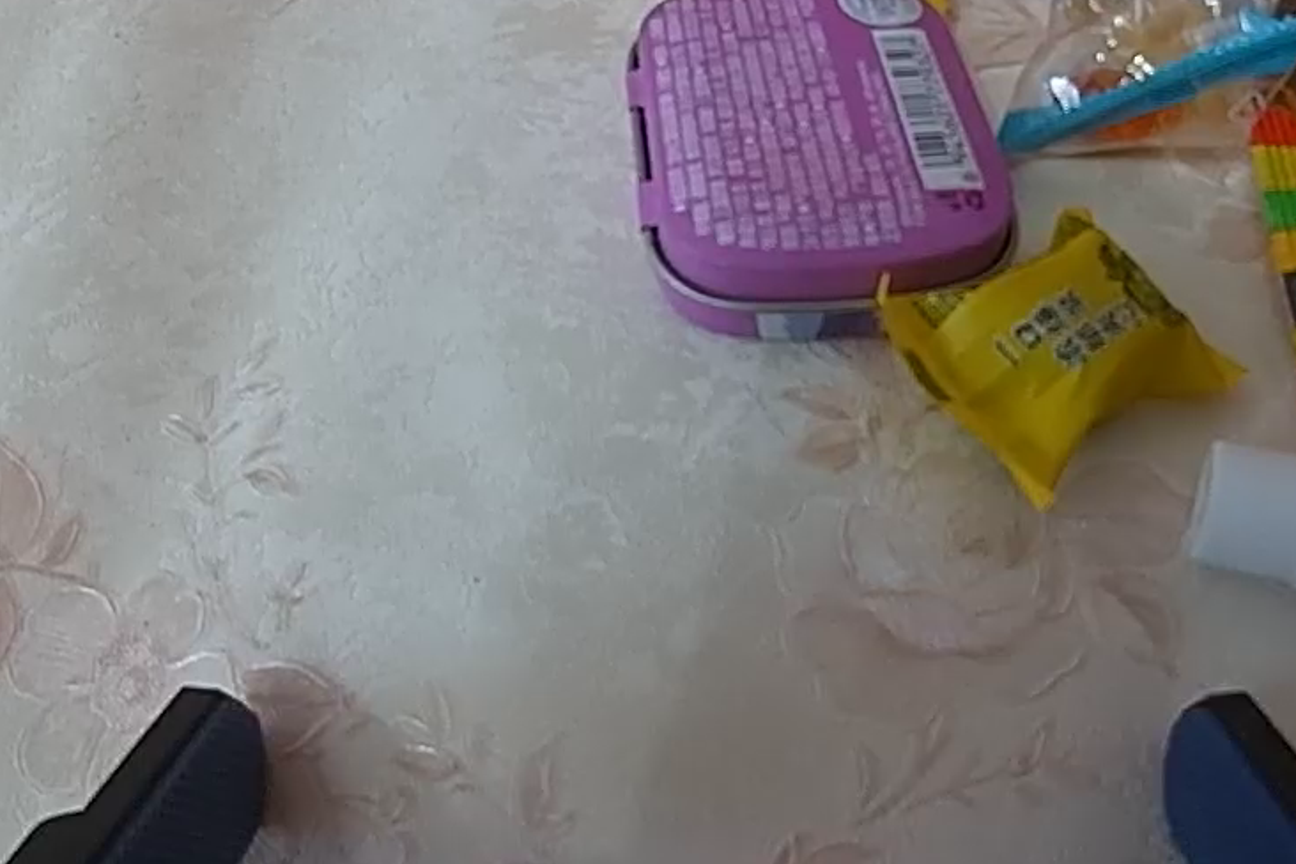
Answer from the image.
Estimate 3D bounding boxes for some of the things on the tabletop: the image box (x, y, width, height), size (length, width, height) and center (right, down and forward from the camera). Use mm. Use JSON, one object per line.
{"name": "yellow wrapped candy", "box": [878, 209, 365, 299], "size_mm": [39, 28, 16], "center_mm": [51, -9, 126]}

